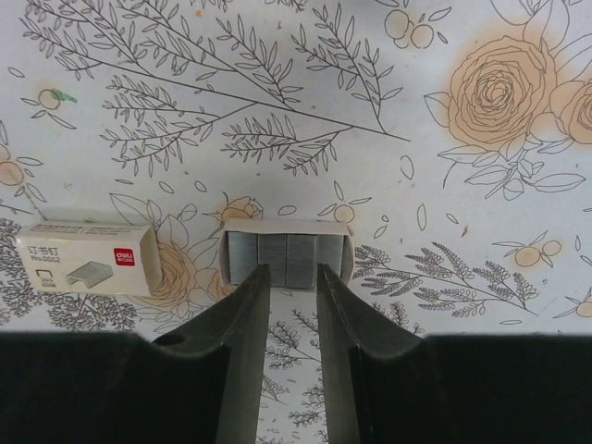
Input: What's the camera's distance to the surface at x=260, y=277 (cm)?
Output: 12.5
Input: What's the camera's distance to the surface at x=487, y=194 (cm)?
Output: 15.7
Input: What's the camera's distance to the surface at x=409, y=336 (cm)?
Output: 7.7
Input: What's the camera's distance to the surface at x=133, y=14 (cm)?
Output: 13.3
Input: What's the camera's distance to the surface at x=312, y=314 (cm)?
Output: 18.7
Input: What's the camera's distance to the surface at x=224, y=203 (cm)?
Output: 16.3
